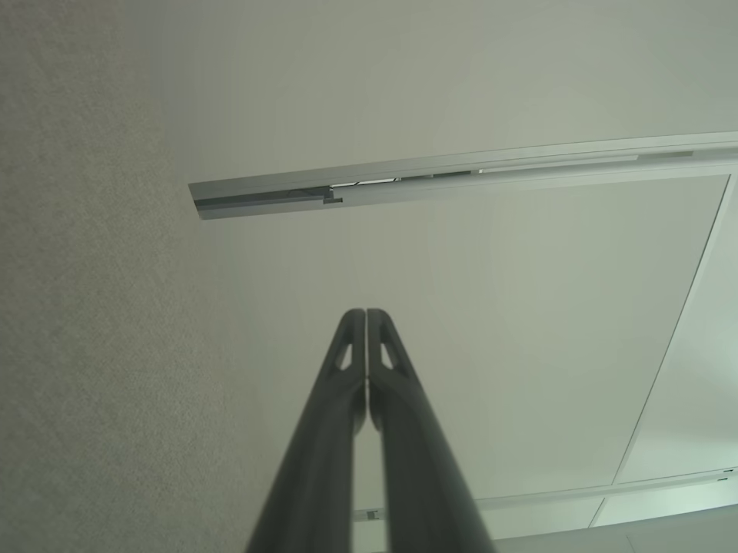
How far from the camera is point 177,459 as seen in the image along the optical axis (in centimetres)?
24.7

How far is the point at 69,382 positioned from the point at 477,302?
0.728 m

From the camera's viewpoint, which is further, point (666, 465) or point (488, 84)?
point (666, 465)

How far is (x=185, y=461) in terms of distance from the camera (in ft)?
0.847

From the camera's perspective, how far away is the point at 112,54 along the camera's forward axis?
0.238 m

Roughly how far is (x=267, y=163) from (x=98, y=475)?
1.778 ft

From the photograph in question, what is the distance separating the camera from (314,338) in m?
0.815

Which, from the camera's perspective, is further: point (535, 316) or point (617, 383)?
point (617, 383)

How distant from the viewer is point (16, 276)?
149 millimetres

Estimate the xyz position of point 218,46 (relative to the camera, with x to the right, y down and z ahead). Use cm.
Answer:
(-21.8, -33.6, 55.4)

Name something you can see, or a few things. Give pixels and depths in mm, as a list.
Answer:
- metal rail (492,170): 668 mm

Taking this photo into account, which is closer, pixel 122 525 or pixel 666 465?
pixel 122 525

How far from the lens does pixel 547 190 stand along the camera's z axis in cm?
69.5

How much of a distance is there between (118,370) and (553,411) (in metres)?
1.033

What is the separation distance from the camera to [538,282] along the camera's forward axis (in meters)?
0.782

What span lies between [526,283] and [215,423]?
0.665m

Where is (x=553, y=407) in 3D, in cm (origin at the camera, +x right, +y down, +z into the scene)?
(48.6, 34.4, 96.0)

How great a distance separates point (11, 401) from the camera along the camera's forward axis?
139mm
